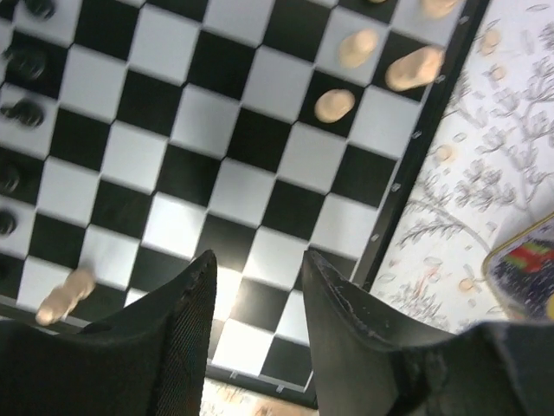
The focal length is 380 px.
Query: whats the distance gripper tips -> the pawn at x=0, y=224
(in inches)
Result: 6.4 in.
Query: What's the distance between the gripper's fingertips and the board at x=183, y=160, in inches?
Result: 3.6 in.
